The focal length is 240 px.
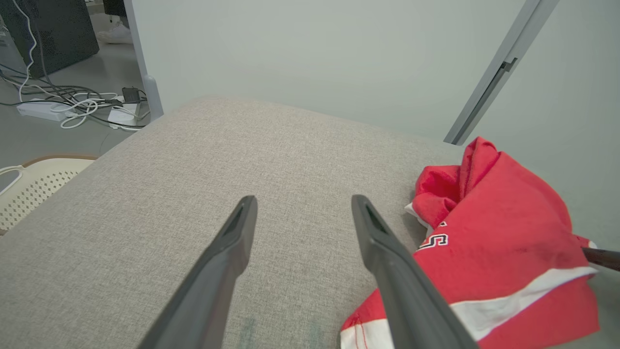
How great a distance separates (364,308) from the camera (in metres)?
0.17

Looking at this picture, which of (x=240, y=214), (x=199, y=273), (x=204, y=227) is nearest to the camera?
(x=199, y=273)

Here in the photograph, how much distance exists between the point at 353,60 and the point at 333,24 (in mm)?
96

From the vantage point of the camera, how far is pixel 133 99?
1.07 meters

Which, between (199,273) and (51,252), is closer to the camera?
(199,273)

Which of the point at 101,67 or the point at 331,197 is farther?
the point at 101,67

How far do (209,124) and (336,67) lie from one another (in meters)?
0.39

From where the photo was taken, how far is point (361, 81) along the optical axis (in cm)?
62.4

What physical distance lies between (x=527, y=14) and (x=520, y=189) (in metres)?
0.54

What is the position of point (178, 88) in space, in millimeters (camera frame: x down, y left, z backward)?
(-244, 390, -712)

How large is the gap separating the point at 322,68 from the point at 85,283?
0.60m

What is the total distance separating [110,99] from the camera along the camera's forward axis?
104.0cm

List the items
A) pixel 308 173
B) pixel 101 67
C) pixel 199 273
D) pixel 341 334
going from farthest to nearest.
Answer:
pixel 101 67 > pixel 308 173 > pixel 341 334 > pixel 199 273

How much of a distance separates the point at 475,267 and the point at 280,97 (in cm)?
61.9

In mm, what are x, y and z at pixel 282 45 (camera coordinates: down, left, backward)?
(-311, 64, -595)

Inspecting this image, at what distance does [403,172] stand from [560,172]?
72.1 cm

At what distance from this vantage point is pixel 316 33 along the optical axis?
56.6 centimetres

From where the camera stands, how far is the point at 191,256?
0.647 ft

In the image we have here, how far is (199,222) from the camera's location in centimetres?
22.2

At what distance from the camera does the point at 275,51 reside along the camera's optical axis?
60.5cm

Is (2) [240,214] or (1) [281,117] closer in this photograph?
(2) [240,214]

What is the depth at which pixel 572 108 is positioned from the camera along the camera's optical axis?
57.5 cm

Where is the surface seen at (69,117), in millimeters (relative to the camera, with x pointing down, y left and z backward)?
(-229, 1041, -996)
